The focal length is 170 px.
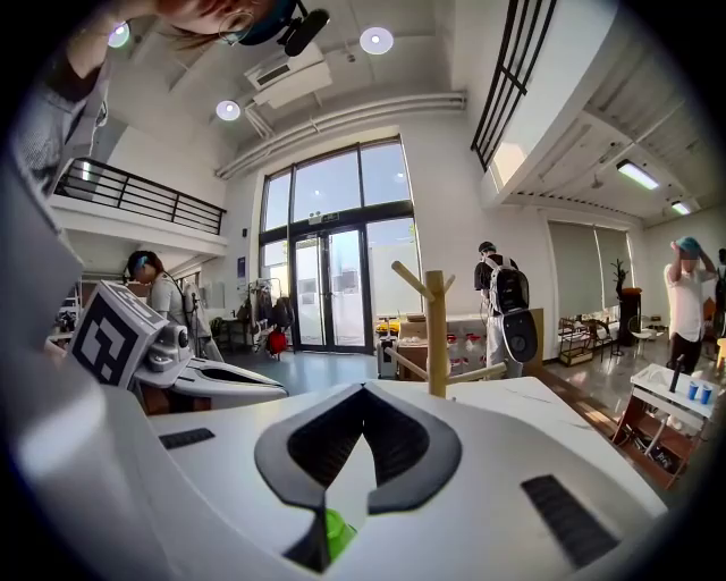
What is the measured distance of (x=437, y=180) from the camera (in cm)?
249.0

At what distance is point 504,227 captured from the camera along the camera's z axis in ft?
7.296

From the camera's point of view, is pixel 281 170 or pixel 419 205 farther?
pixel 281 170

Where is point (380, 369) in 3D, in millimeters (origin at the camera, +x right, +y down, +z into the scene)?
(177, 883, 1915)

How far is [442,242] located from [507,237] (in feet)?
3.623

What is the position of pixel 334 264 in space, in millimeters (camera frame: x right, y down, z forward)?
(-592, -549, 3184)

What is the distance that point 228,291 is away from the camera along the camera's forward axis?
3478mm

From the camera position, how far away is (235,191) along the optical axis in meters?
3.532

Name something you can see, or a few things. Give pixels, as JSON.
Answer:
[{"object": "green cup", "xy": [335, 531]}]

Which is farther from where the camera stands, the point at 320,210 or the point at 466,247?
the point at 320,210

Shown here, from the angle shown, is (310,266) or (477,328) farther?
(310,266)

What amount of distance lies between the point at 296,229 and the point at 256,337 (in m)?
2.411

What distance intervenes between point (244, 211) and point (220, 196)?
119.6 cm

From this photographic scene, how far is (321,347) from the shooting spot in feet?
10.624

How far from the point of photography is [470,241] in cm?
237.8

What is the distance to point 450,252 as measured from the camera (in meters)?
2.457

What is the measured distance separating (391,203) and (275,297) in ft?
9.370

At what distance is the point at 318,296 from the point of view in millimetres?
3250
